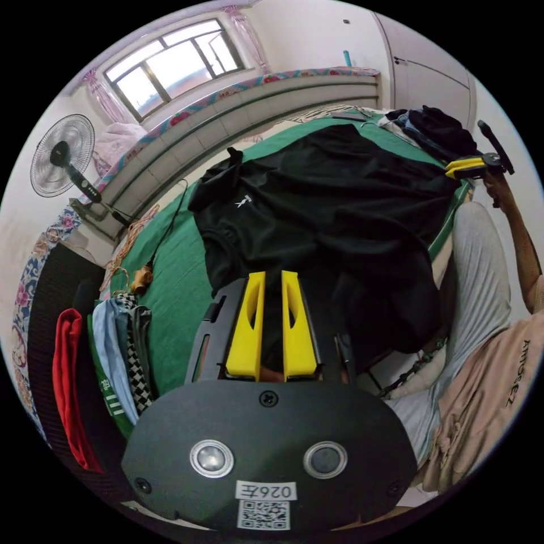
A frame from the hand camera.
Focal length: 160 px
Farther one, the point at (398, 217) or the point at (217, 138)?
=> point at (217, 138)
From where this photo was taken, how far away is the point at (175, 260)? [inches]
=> 15.7
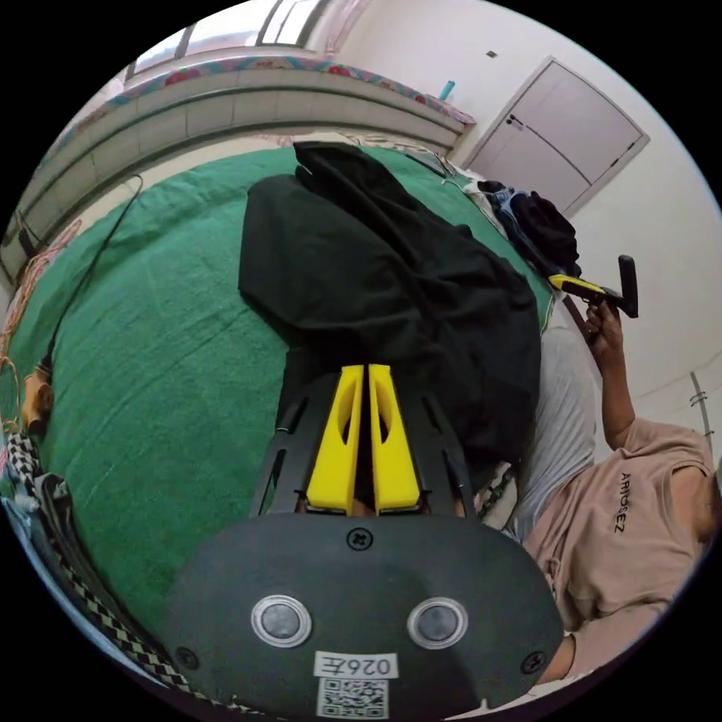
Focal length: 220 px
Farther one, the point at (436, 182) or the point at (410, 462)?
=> point at (436, 182)
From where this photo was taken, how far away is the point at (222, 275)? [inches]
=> 8.5
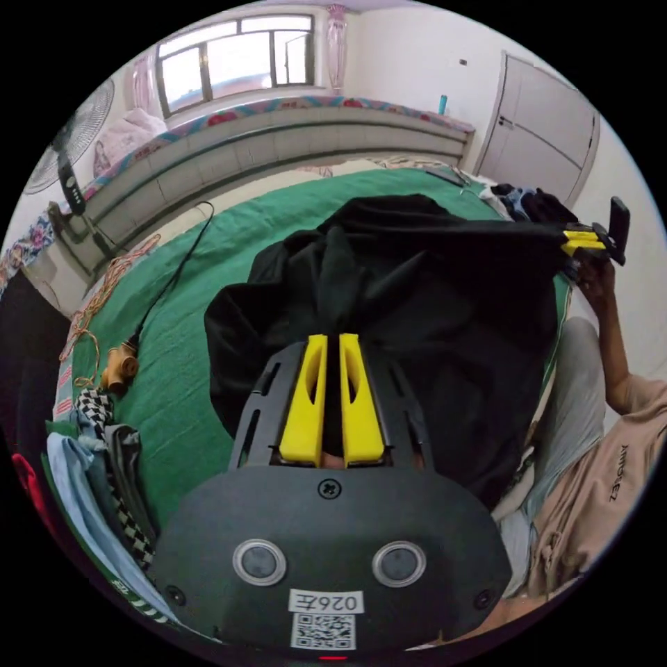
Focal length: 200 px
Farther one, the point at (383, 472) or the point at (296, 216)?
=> point at (296, 216)
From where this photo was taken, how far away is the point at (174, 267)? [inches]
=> 12.0
